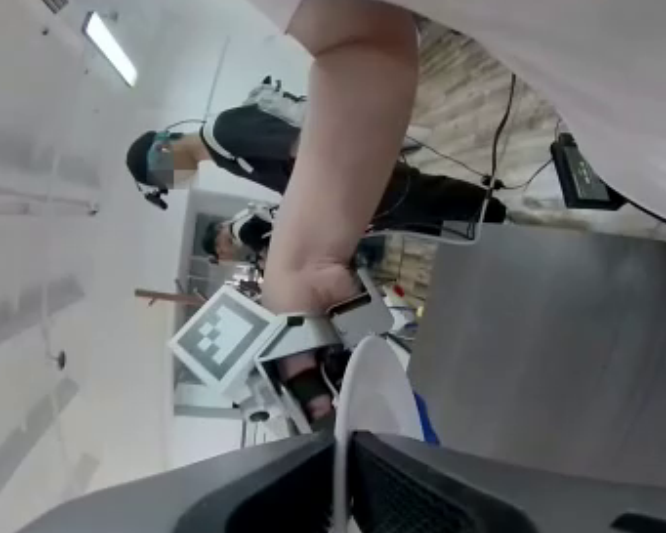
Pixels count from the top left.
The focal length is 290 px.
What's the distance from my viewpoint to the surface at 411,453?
Roughly 0.08 m from the viewpoint.
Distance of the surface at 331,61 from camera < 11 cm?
nope
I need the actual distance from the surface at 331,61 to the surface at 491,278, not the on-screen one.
That's roughly 0.58 m.
